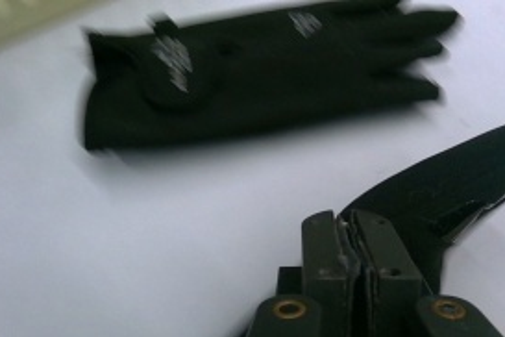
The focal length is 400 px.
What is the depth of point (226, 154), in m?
0.20
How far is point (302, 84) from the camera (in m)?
0.21
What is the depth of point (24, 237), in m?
0.18
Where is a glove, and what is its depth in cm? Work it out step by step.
Location: (261, 71)
Edge pixels: (91, 90), (438, 53)
Apparent size = √((438 - 91)² + (90 - 53)²) = 349 px
Actual size ≈ 19.2 cm
Depth = focal length · actual size / apparent size = 400 · 19.2 / 349 = 22.0 cm
